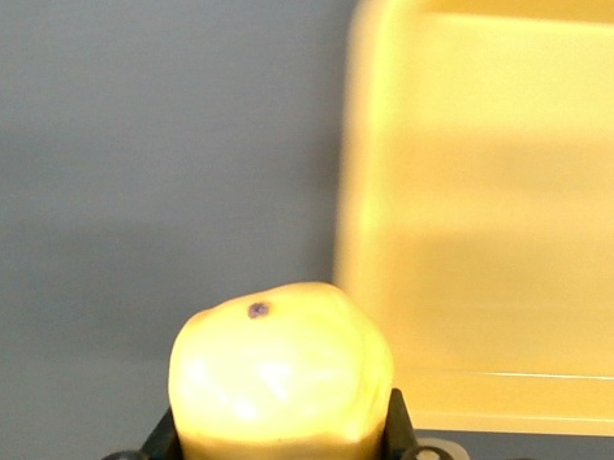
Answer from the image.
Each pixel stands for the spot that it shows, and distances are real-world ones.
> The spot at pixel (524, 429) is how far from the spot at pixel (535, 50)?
9.0 inches
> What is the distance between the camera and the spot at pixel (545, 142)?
10.8 inches
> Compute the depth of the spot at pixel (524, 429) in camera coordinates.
12.3 inches
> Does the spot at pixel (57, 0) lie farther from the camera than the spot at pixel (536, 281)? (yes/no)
No
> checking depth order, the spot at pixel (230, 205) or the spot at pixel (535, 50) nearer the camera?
The spot at pixel (535, 50)
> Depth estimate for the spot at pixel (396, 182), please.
11.0 inches
